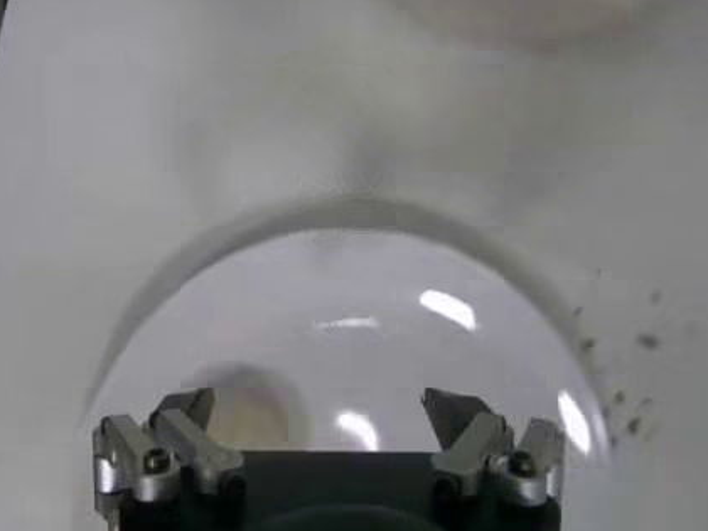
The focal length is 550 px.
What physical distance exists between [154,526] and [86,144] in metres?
0.27

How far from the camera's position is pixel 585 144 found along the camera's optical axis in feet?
1.25

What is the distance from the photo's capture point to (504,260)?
36.9 centimetres

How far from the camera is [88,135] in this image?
1.084 feet

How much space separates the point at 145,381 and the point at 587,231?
29.5 cm

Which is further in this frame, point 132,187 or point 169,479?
point 132,187

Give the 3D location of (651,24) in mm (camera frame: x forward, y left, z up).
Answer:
(394, -199, 162)

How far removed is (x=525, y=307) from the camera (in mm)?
342

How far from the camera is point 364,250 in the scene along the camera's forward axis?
1.084ft

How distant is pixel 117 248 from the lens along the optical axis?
329 millimetres

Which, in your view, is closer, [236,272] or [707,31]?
[236,272]

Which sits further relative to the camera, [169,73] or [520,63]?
[520,63]

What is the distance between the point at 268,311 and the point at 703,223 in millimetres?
295

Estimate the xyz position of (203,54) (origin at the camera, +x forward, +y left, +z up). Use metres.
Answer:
(0.345, 0.097, 0.135)

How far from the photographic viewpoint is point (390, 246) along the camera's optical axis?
0.33 meters

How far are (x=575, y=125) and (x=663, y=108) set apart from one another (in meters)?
0.06

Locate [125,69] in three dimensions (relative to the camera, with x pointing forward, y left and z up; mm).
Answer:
(336, 145, 124)

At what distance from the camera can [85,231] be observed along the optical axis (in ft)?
1.07

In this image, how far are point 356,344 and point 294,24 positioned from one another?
0.686ft

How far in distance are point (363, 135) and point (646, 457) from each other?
27.8 centimetres

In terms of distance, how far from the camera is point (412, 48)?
1.203 feet

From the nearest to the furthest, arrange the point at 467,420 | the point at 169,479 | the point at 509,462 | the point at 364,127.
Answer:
the point at 169,479, the point at 509,462, the point at 467,420, the point at 364,127

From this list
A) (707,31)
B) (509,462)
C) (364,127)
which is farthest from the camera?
(707,31)
